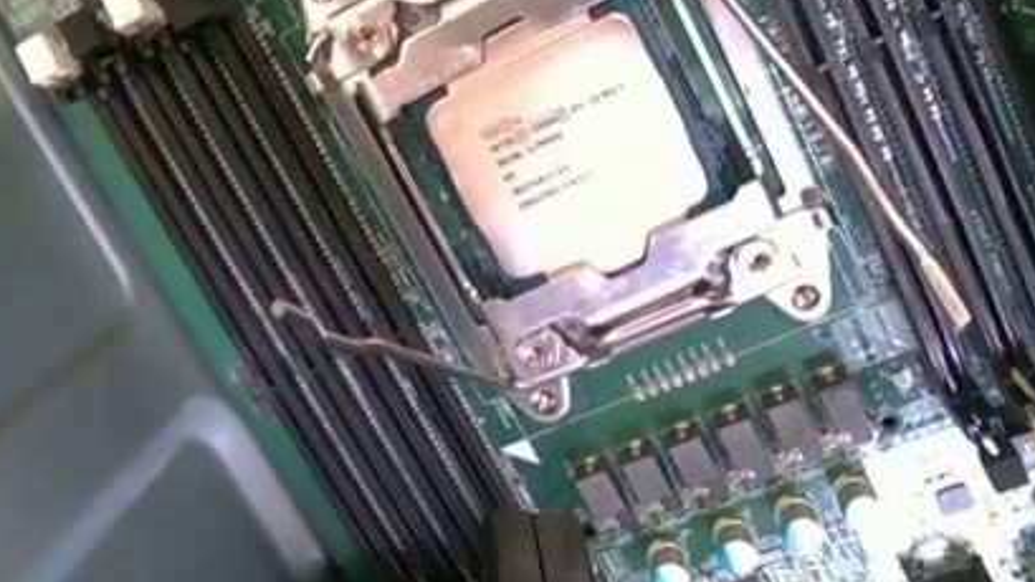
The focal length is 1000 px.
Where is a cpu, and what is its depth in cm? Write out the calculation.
Location: (565, 150)
Edges: (509, 32), (625, 265)
Size in the image = √((625 - 509)² + (265 - 32)²) = 260 px
Real size ≈ 4.9 cm
Distance = focal length × real size / size in the image = 1000 × 4.9 / 260 = 18.8 cm
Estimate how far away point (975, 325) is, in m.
0.186
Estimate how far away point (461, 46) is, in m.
0.181
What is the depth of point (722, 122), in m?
0.183
